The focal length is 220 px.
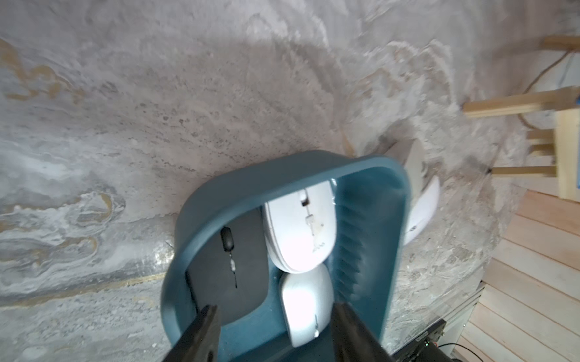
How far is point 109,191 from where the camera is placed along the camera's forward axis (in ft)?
0.397

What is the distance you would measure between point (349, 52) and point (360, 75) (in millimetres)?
20

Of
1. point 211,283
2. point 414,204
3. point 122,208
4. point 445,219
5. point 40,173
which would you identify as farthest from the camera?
point 445,219

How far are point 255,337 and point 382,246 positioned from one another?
0.516 feet

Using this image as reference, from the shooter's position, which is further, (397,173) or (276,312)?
(276,312)

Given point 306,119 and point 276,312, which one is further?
point 276,312

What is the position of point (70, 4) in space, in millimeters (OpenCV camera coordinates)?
(-96, -73, 92)

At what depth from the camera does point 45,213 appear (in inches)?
4.27

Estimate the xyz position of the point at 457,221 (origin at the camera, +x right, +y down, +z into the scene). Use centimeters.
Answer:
(29.1, 6.7, 40.7)

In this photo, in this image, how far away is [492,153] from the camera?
0.385m

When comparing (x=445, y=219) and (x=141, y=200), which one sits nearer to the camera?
(x=141, y=200)

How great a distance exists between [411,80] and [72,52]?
25.2cm

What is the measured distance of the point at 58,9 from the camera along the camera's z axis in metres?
0.091

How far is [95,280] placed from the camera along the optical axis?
0.131 metres

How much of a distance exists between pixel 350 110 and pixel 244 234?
0.431 feet

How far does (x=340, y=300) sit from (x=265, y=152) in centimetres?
18.2

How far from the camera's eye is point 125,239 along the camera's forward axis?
0.438 ft

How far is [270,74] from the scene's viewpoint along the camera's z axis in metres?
0.149

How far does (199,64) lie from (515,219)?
0.816 meters

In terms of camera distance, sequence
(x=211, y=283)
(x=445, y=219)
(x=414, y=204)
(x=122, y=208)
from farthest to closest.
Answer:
(x=445, y=219)
(x=414, y=204)
(x=211, y=283)
(x=122, y=208)

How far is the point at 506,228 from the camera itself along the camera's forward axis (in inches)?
24.79

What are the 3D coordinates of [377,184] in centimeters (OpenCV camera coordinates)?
(6.6, 0.3, 17.2)

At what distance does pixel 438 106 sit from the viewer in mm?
261
